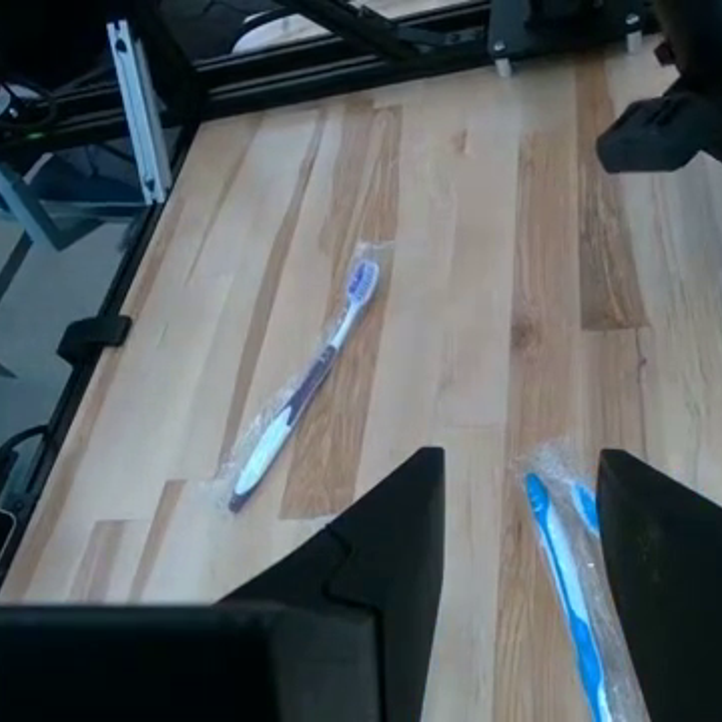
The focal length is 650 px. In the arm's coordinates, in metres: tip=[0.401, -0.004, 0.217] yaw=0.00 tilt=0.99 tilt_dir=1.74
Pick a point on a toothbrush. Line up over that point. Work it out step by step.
Toothbrush: at (364, 279)
Spot straight below the gripper: (609, 686)
Gap right in the image ≈ -0.132 m
Gap up in the image ≈ 0.253 m
Image right, in the arm's axes = (cos(yaw), sin(yaw)) = (cos(0.00), sin(0.00)) = (1.000, 0.000)
Image up, in the arm's axes = (-sin(yaw), cos(yaw)) = (0.000, 1.000)
Move = gap right · image right + gap up · image up = -0.132 · (1.000, 0.000) + 0.253 · (0.000, 1.000) = (-0.132, 0.253) m
Target = tip + move = (0.401, -0.004) + (-0.132, 0.253) = (0.269, 0.249) m
Length of the move = √((-0.132)² + 0.253²) = 0.285 m
Lined up before the move (within 0.02 m)? 0.285 ≥ 0.02, so no
